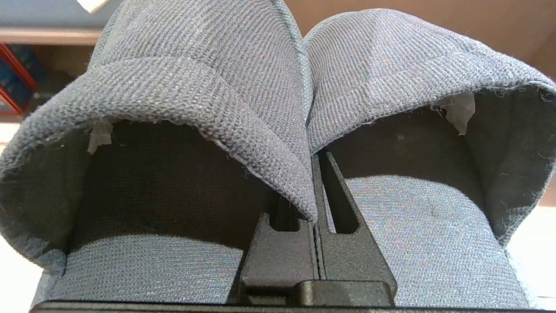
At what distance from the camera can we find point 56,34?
0.555 m

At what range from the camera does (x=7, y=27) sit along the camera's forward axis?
559mm

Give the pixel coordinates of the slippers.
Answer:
(303, 108)
